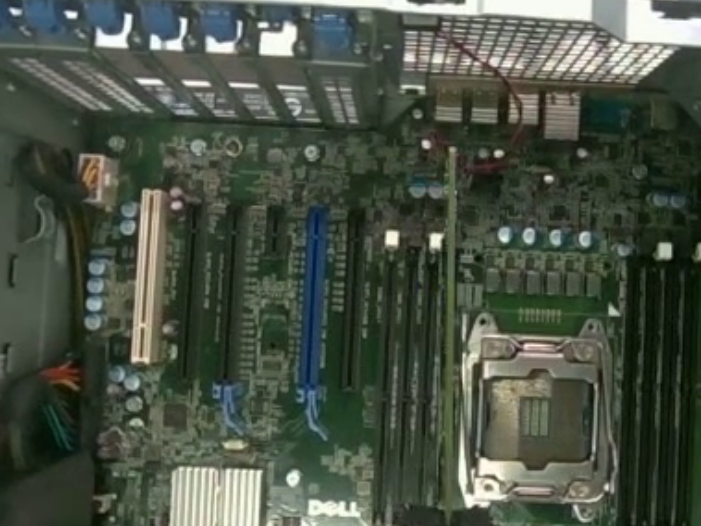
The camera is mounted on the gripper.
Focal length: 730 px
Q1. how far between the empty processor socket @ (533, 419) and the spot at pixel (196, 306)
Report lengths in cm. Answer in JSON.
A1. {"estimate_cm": 17.9}

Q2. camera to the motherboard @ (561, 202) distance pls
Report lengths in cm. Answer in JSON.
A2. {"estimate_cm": 36.8}

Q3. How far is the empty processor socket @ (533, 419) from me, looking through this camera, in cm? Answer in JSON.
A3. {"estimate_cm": 36.2}

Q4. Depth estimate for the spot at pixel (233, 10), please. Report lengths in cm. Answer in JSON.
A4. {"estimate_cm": 26.1}

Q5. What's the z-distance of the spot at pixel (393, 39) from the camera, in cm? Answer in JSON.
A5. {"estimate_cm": 29.5}

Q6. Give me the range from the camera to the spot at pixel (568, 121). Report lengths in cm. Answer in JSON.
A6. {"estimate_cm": 34.1}

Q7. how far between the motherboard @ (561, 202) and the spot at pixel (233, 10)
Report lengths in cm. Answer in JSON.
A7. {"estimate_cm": 19.3}

